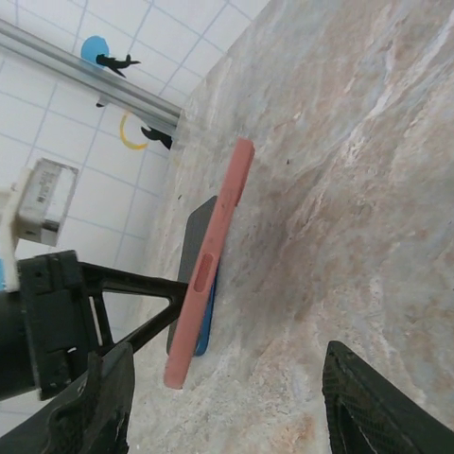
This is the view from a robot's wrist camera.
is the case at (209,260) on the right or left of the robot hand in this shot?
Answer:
left
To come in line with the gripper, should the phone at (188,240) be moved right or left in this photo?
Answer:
right
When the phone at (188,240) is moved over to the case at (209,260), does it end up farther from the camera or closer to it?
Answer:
closer
